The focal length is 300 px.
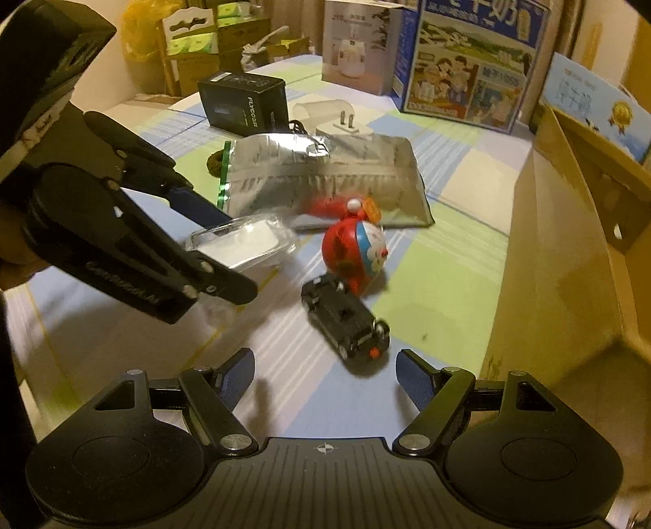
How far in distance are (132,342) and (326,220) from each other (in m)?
0.182

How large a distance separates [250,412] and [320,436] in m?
0.044

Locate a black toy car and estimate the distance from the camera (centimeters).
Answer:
[344,322], 18.5 centimeters

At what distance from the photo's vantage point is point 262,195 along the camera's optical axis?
24.2 cm

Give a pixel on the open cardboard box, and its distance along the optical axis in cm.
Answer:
(570,244), 11.6 cm

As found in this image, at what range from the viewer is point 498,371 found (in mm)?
151

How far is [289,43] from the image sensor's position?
2.951 ft

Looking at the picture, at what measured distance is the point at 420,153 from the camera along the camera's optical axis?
1.181 feet

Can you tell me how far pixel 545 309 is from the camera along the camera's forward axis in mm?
123

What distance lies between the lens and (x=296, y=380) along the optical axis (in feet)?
0.590

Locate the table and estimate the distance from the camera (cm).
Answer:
[447,278], 23.8 cm

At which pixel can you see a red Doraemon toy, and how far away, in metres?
(356, 254), 0.196 metres

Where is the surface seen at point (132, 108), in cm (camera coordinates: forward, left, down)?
(112.6, 97.5, -87.4)

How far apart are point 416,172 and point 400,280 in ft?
0.357

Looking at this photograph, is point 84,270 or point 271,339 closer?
point 84,270

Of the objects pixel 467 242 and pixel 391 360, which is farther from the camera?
pixel 467 242

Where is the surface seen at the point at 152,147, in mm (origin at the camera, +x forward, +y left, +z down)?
(168, 117, -91)

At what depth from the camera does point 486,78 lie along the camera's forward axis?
0.365m

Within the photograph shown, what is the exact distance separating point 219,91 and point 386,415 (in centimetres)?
39.9

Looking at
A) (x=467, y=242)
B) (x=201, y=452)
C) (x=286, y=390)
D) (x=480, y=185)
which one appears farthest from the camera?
(x=480, y=185)

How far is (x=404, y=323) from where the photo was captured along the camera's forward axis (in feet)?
0.686
